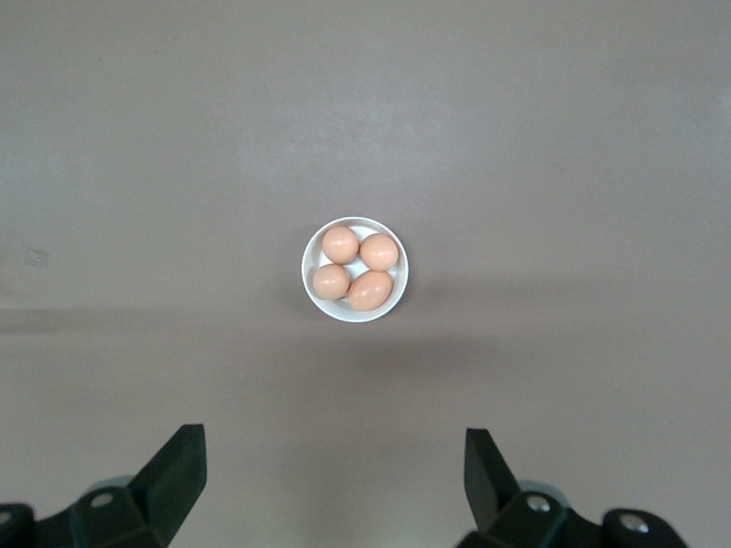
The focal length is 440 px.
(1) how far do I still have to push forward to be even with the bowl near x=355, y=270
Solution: Only counting the approach direction, the bowl near x=355, y=270 is forward of the fingertip plane by 0.357 meters.
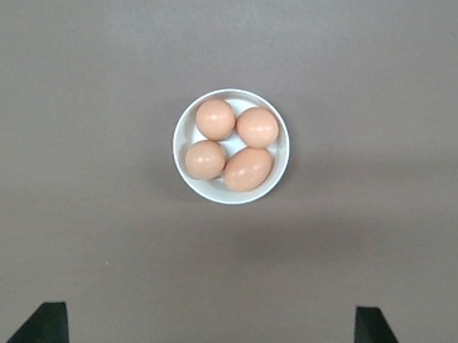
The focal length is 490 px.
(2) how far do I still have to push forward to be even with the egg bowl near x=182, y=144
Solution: Only counting the approach direction, the egg bowl near x=182, y=144 is forward of the fingertip plane by 0.355 meters.
